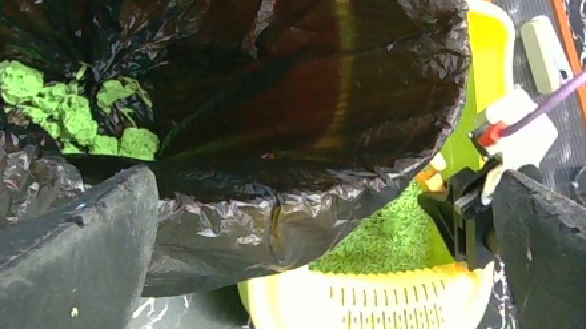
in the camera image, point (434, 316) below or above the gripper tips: below
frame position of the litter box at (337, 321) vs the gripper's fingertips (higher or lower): lower
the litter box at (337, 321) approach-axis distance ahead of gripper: 8.8 cm
